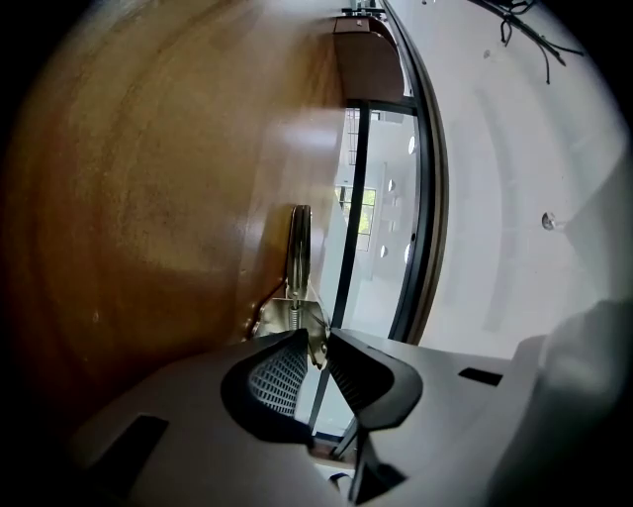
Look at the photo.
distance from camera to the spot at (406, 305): 0.337 m
